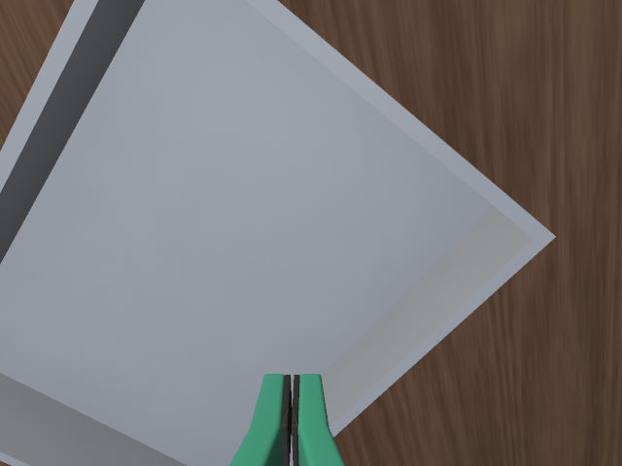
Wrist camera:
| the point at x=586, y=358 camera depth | 24.5cm |
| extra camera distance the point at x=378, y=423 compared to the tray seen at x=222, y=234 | 5.4cm |
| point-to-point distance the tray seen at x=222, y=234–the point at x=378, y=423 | 14.9cm |
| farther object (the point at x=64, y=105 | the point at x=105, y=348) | the point at x=105, y=348 |
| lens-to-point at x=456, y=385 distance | 25.4cm |
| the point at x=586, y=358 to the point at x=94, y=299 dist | 26.3cm |
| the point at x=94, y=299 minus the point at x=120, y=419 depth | -3.5cm |
